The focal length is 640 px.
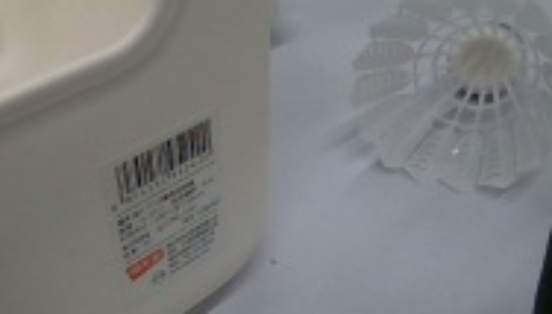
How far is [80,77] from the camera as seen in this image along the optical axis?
10.7 cm

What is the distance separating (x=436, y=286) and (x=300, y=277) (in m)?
0.037

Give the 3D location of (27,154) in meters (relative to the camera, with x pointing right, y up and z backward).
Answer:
(-0.043, 0.001, -0.106)

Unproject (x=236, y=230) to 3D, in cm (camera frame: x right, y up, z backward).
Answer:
(-1.1, -1.9, -16.6)

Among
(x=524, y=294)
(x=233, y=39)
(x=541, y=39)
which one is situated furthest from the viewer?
(x=541, y=39)

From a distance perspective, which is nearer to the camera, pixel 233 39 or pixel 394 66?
pixel 233 39

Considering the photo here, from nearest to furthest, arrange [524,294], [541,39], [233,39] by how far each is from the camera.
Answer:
[233,39], [524,294], [541,39]

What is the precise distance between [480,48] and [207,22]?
111 mm

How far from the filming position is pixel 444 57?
213mm

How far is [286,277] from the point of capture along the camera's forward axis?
183 millimetres

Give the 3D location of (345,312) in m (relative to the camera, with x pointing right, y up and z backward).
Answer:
(0.018, -0.042, -0.172)

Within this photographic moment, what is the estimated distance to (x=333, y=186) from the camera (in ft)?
0.714

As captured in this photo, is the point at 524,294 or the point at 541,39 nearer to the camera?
the point at 524,294

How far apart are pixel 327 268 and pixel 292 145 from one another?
6.4 centimetres

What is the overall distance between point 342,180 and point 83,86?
127mm

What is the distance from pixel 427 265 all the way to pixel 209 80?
3.53 inches

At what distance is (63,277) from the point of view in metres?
0.125

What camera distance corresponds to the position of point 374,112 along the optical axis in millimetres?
221

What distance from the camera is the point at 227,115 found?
0.144m

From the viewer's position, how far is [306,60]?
29.2 centimetres

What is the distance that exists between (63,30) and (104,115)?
0.485 ft

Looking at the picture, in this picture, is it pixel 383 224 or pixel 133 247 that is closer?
pixel 133 247

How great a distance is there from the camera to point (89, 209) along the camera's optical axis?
12.2 centimetres
